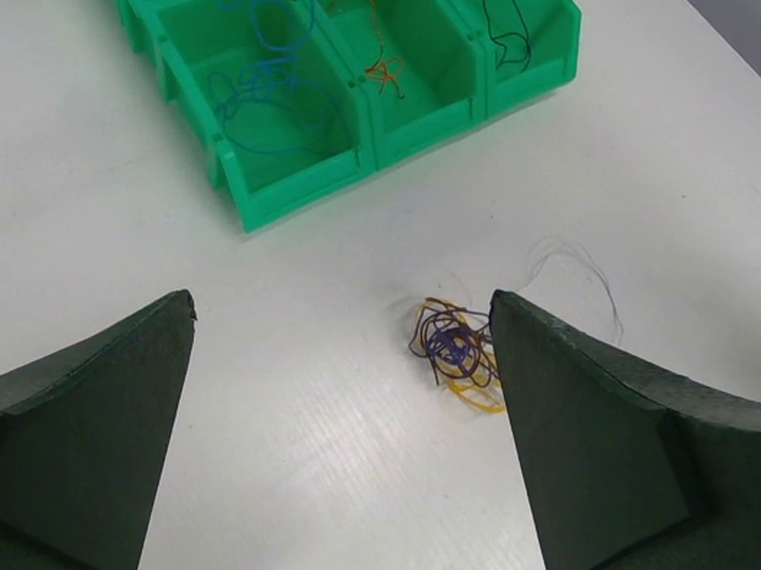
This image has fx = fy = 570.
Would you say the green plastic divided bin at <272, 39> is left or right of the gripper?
That's left.
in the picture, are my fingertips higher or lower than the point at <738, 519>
In the picture, the fingertips appear higher than the point at <738, 519>.
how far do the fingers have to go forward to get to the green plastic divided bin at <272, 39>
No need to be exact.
15 inches along the approach axis.
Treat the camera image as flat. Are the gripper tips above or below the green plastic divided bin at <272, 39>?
In the camera image, the gripper tips are below the green plastic divided bin at <272, 39>.
